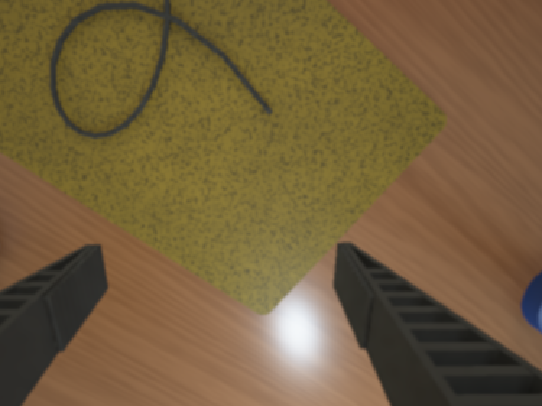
- The spot at [380, 25] or the spot at [49, 247]: which one is farther away from the camera?
- The spot at [49, 247]
- Find the distance between the spot at [512, 124] and the camera. (in centimetres) Round it. Don't use digits.
- Twenty-six centimetres
- How distant is the spot at [179, 38] from the spot at [139, 33]? (in centimetres) Round it. Don't use digits.
- Three centimetres
- Estimate the real-world distance between the spot at [49, 247] and the spot at [61, 46]. (in centimetres) Round it. Don't use digits.
- Seventeen centimetres
- what is distance of the spot at [357, 71] to the camera
(in centimetres) Round it. Don't use digits.
- Twenty-three centimetres
- Work out how far the spot at [179, 38] is from the camera's viewpoint. (in centimetres) Round it. Don't use digits.
- Twenty-one centimetres
- depth from camera for the spot at [61, 46]
(in centimetres) Round it. Don't use digits.
- Twenty centimetres
